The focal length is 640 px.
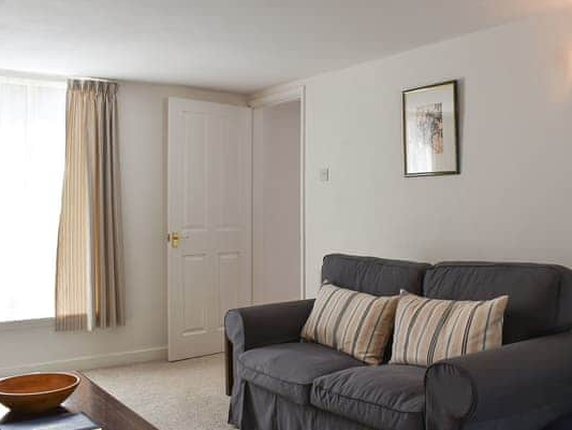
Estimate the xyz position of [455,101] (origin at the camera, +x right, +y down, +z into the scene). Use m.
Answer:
(1.02, -0.68, 3.79)

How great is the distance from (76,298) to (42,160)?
1085 mm

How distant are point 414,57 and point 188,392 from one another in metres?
2.71

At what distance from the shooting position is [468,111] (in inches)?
147

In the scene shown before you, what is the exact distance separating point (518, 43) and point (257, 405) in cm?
244

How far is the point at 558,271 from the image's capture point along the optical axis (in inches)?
112

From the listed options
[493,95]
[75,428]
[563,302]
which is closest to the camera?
[75,428]

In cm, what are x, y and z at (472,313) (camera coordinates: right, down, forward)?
(85, 45, 286)

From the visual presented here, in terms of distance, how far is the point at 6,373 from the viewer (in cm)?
476

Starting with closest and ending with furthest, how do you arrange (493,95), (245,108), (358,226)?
1. (493,95)
2. (358,226)
3. (245,108)

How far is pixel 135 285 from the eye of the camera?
5.31 meters

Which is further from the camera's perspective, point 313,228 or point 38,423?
point 313,228

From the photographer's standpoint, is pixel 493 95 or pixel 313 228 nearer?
pixel 493 95

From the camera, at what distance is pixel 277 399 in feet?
10.9

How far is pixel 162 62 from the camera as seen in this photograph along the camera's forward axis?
4.53 m

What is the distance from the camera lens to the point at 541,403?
2.52 meters

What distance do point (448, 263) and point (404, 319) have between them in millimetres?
426

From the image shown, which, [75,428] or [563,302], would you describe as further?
[563,302]

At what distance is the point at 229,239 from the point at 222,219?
0.60 feet

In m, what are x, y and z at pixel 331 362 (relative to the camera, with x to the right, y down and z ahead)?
(0.23, 0.74, 3.18)

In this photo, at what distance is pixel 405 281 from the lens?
11.4 ft

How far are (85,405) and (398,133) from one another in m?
2.60

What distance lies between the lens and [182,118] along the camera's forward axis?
17.6 ft
